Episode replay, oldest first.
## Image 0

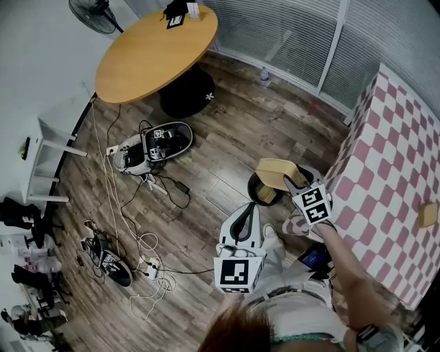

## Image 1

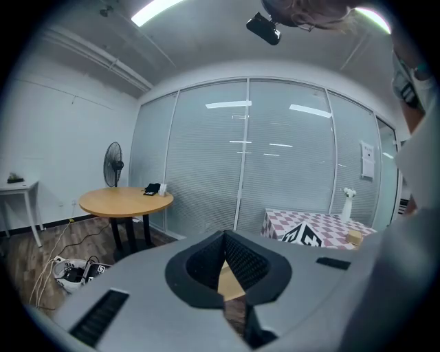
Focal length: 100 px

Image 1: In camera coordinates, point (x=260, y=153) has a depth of 1036 mm.
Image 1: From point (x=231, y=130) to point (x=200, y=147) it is 423 mm.
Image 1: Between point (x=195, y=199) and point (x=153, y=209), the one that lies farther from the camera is point (x=195, y=199).
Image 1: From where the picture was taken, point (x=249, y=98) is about 1043 mm away.
